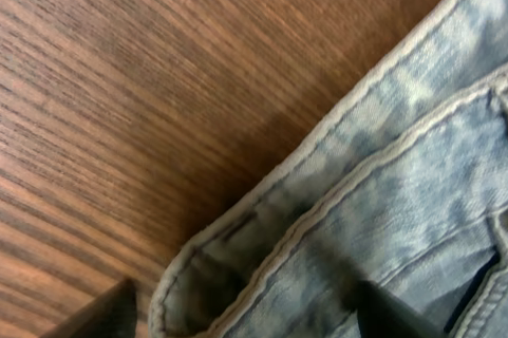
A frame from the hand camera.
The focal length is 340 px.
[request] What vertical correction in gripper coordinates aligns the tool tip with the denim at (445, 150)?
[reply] up by 4.1 cm
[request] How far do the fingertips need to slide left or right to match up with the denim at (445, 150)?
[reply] right by 4.9 cm
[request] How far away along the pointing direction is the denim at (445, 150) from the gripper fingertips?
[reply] 0.7 cm
